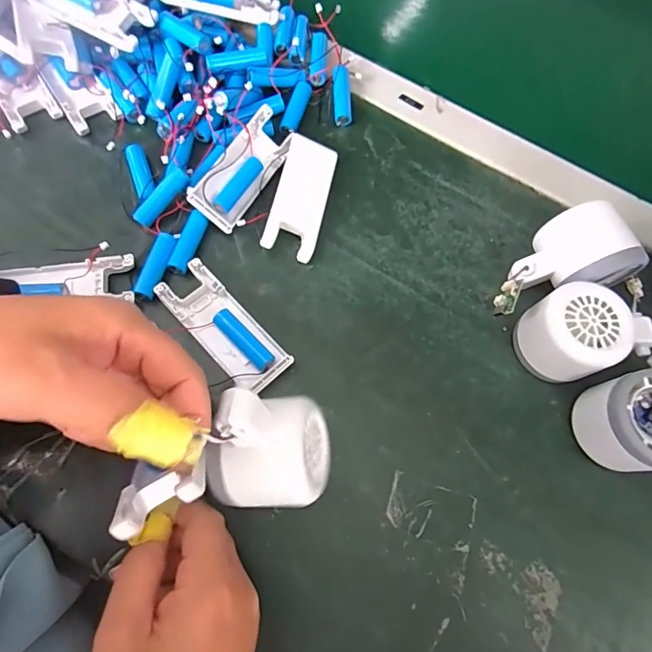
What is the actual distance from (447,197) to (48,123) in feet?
1.114

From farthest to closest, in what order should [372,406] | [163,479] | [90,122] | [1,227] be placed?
[90,122] > [1,227] > [372,406] > [163,479]

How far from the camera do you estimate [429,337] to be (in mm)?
331

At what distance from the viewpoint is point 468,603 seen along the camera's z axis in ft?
0.891

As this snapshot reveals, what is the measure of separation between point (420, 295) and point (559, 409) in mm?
126

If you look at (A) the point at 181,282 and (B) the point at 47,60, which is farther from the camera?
(B) the point at 47,60

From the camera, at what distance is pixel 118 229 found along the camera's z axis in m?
0.343

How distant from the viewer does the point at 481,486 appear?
297mm

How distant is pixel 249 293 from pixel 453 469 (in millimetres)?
189

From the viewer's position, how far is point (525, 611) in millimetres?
272

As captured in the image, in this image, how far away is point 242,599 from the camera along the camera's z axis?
0.220 metres

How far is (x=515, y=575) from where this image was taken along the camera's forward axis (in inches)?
11.00

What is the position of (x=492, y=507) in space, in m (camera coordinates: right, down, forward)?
(0.109, 0.118, 0.293)

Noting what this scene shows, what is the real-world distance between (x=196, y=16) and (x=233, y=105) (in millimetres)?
100

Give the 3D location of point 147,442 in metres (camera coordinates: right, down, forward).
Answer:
(-0.068, 0.044, 0.171)

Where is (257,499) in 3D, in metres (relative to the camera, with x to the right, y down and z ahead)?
(-0.038, 0.097, 0.250)

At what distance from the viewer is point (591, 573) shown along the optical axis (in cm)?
28.1

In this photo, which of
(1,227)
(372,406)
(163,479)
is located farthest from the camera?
(1,227)

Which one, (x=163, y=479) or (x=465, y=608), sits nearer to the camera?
(x=163, y=479)

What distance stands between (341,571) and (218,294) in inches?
7.89

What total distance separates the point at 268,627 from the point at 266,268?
232 millimetres

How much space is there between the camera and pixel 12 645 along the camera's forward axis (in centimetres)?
20.8

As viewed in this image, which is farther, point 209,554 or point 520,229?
point 520,229
